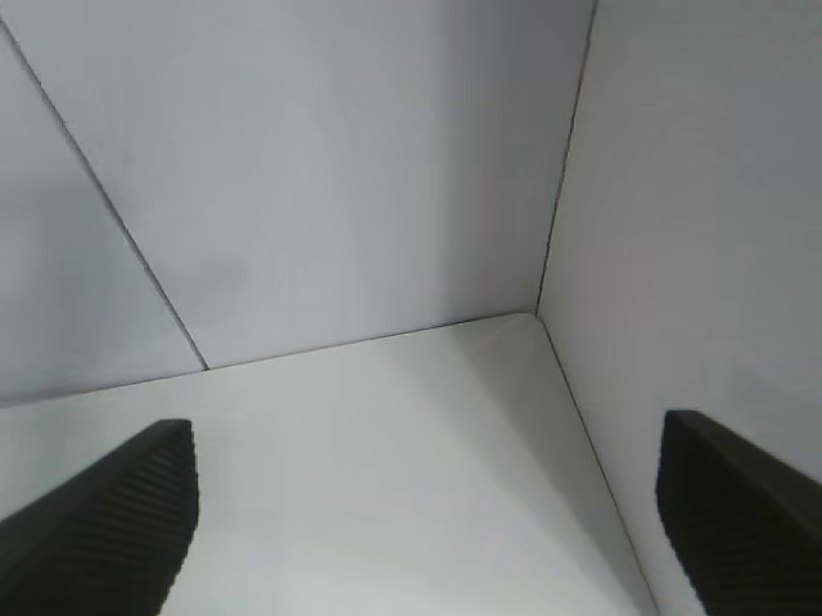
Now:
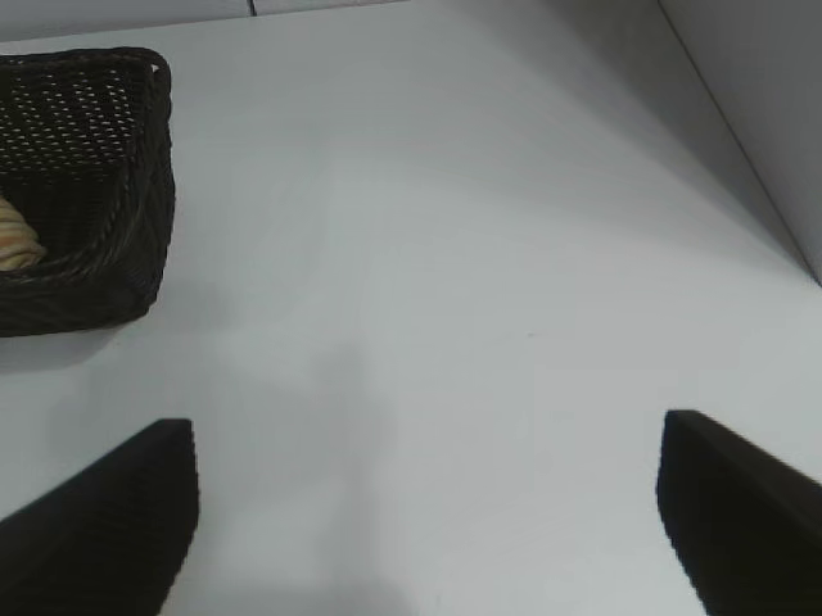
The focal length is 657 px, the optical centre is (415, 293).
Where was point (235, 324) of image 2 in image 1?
out of view
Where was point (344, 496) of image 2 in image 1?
out of view
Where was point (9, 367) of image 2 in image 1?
out of view
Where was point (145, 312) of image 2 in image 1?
out of view
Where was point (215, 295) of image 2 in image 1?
out of view
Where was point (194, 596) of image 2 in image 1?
out of view
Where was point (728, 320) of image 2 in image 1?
out of view
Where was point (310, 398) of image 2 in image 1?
out of view
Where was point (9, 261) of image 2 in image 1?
out of view
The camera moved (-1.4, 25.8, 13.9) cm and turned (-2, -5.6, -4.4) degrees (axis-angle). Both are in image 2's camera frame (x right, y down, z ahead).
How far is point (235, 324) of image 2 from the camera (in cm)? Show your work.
In image 1: out of view, so can't triangulate
Estimated depth ≈ 42.3 cm
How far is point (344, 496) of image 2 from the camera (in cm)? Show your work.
In image 1: out of view, so can't triangulate
Estimated depth ≈ 34.7 cm
